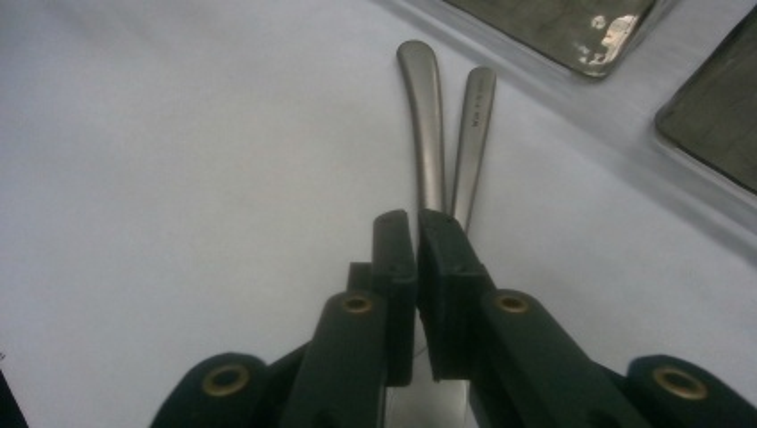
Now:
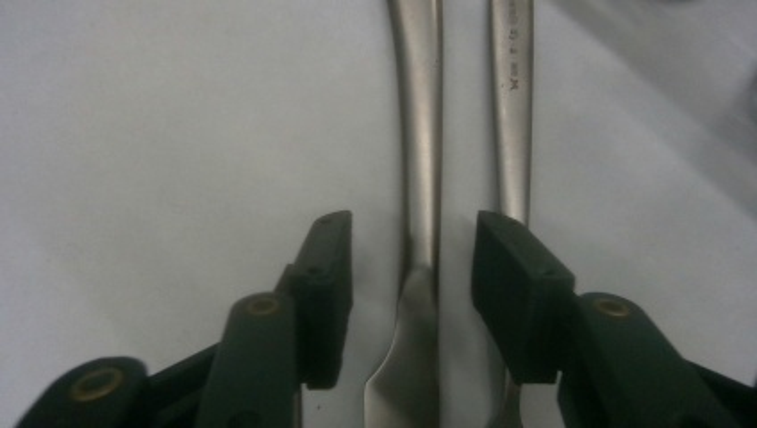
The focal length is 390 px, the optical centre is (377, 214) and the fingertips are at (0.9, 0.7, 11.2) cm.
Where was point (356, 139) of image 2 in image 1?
[379, 163]
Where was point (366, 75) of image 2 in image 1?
[389, 124]
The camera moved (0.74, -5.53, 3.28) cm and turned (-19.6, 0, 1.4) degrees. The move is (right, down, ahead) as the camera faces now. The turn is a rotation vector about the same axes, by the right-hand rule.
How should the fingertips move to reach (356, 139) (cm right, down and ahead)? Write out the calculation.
Match in image 1: (379, 163)
Lens distortion: small
With the camera's turn undone = (379, 163) rotated by (19.6, 0, -1.4) degrees = (376, 15)
Shift in y = 15 − 139 = -124 px
Pixels from centre = 15 − 214 = -199 px
Depth = (focal length × move down − pixels from centre × move ahead) ÷ shift = (390 × (-5.53) − (-199) × 3.28) ÷ (-124) = (-2156.7 − (-652.72)) ÷ (-124) = -1503.98 ÷ (-124) = 12.1 cm
Right of the camera = (x − centre x) × depth ÷ focal length = (356 − 377) × 12.1 ÷ 390 = -0.7 cm
Down from the camera = (y − centre y) × depth ÷ focal length = (139 − 214) × 12.1 ÷ 390 = -2.3 cm
Offset = (right, down, depth) − fingertips = (-0.7, -2.3, 12.1) − (0.9, 0.7, 11.2) = (-1.6, -3.0, 0.9) cm
Between the fingers? no
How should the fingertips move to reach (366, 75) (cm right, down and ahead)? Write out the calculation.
Match in image 1: (389, 124)
Lens distortion: small
With the camera's turn undone = (389, 124) rotated by (19.6, 0, -1.4) degrees = (387, -36)
Shift in y = -36 − 75 = -111 px
Pixels from centre = -36 − 214 = -250 px
Depth = (focal length × move down − pixels from centre × move ahead) ÷ shift = (390 × (-5.53) − (-250) × 3.28) ÷ (-111) = (-2156.7 − (-820)) ÷ (-111) = -1336.7 ÷ (-111) = 12.0 cm
Right of the camera = (x − centre x) × depth ÷ focal length = (366 − 377) × 12.0 ÷ 390 = -0.3 cm
Down from the camera = (y − centre y) × depth ÷ focal length = (75 − 214) × 12.0 ÷ 390 = -4.3 cm
Offset = (right, down, depth) − fingertips = (-0.3, -4.3, 12.0) − (0.9, 0.7, 11.2) = (-1.2, -5.0, 0.8) cm
Between the fingers? no
